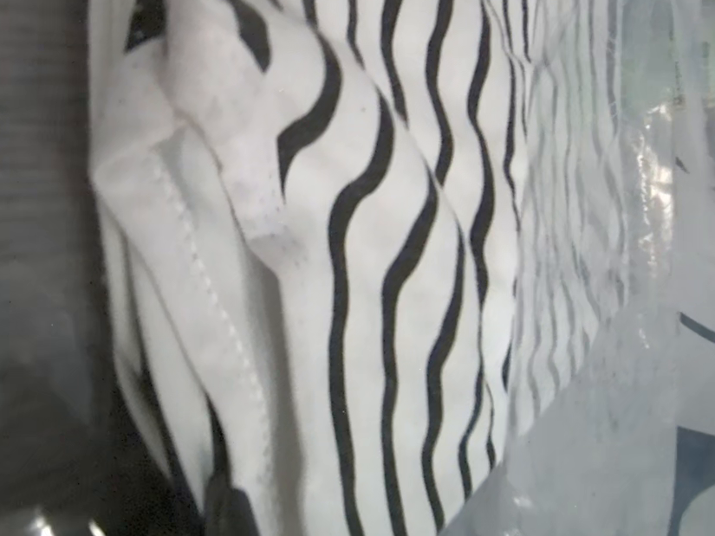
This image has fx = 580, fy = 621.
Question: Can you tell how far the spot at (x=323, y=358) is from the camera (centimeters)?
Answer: 11.0 centimeters

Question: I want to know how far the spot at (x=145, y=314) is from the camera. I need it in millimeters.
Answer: 77 millimeters

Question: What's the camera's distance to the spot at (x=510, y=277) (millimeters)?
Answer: 195 millimeters

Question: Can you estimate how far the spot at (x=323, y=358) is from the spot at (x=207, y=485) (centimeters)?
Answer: 3.2 centimeters

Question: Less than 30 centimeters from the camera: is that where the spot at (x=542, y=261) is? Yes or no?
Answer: Yes

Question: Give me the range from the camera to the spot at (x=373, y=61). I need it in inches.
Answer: 5.0 inches

